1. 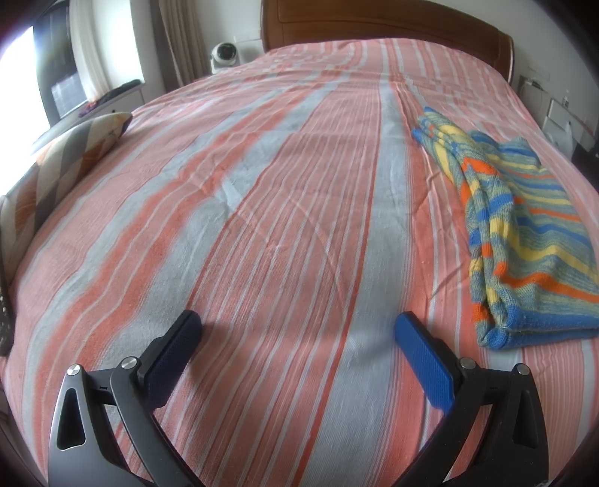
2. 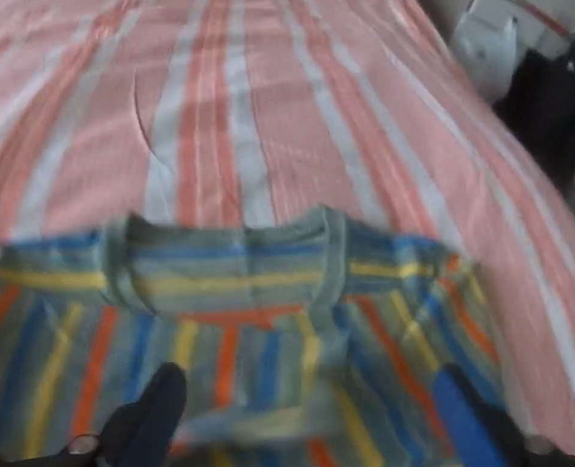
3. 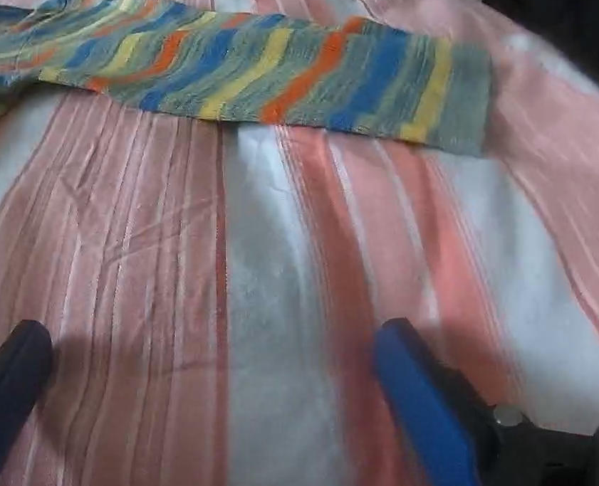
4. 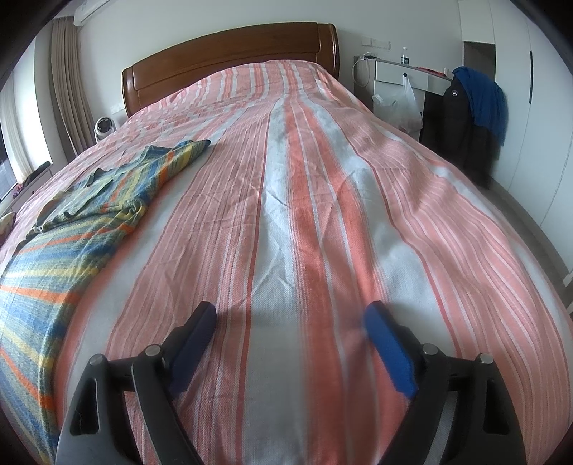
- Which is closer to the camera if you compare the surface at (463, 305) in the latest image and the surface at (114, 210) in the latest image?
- the surface at (463, 305) in the latest image
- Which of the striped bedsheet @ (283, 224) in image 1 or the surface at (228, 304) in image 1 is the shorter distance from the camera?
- the surface at (228, 304) in image 1
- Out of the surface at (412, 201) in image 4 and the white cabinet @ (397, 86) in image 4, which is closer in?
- the surface at (412, 201) in image 4
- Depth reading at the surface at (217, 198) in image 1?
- 6.0 inches
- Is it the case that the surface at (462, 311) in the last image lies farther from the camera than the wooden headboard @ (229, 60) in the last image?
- no
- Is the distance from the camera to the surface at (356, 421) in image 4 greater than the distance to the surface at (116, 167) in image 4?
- no
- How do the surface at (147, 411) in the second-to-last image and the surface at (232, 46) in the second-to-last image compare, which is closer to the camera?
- the surface at (147, 411) in the second-to-last image
